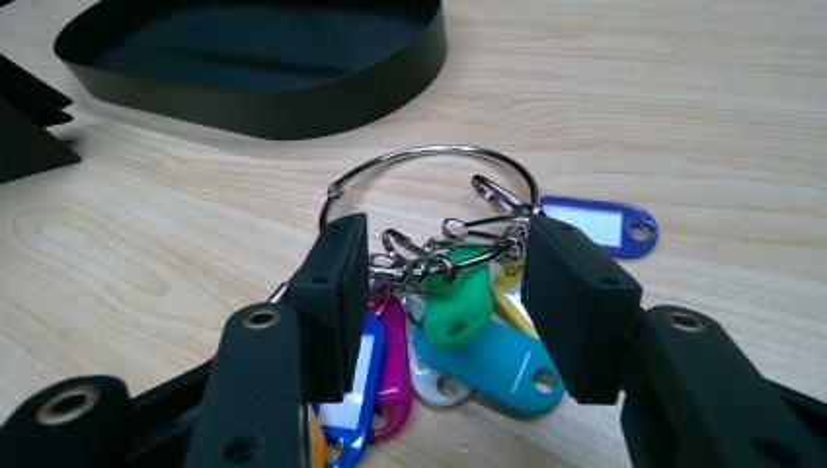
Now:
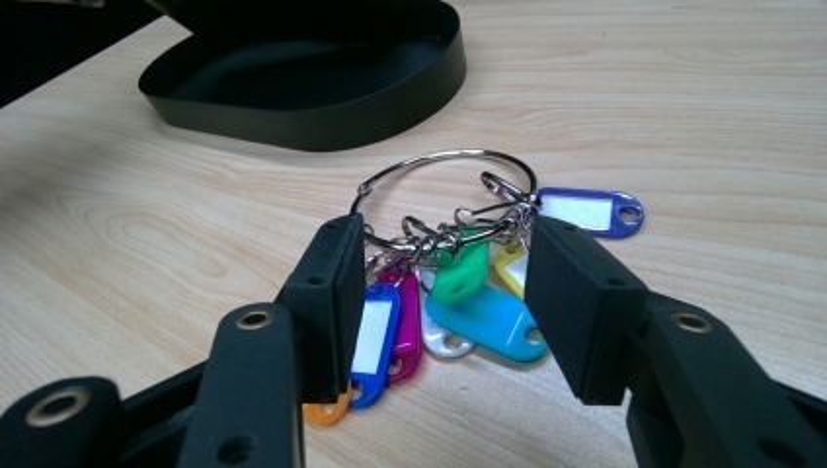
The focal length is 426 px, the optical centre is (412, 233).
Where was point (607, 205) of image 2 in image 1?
[617, 219]
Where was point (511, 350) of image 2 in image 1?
[518, 398]
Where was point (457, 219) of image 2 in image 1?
[445, 230]
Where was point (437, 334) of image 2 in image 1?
[429, 376]
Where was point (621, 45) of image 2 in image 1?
[616, 31]
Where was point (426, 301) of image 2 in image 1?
[413, 335]
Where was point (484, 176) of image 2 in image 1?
[476, 180]
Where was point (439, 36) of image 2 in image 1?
[415, 8]
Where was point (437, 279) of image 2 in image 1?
[429, 312]
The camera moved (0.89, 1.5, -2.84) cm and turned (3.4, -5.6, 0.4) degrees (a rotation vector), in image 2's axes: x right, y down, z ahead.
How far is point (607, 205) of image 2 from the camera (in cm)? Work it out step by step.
In image 1: (617, 219)
Lens distortion: small
Without the rotation = (617, 219) rotated by (-3.4, 5.6, -0.4) degrees = (671, 243)
Shift in x = 671 − 607 = 64 px
Pixels from centre = 671 − 412 = 259 px
Depth = (focal length × move right − pixels from centre × move ahead) / shift = (426 × 0.89 − 259 × (-2.84)) / 64 = (379.14 − (-735.56)) / 64 = 1114.7 / 64 = 17.4 cm
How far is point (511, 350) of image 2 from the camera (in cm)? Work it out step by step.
In image 1: (518, 398)
Lens distortion: small
Without the rotation = (518, 398) rotated by (-3.4, 5.6, -0.4) degrees = (568, 432)
Shift in y = 432 − 350 = 82 px
Pixels from centre = 432 − 233 = 199 px
Depth = (focal length × move down − pixels from centre × move ahead) / shift = (426 × 1.5 − 199 × (-2.84)) / 82 = (639 − (-565.16)) / 82 = 1204.16 / 82 = 14.7 cm
